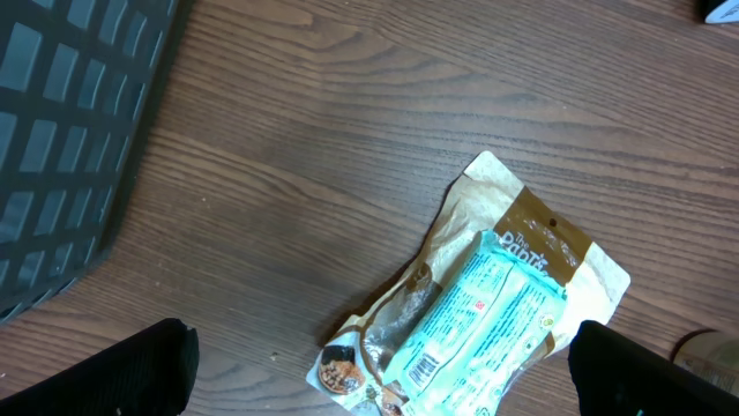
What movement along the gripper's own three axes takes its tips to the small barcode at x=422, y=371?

Right 3.6 centimetres, then down 14.0 centimetres, then forward 11.0 centimetres

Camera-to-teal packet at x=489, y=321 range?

Roughly 25.2 centimetres

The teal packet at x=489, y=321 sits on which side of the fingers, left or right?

Right

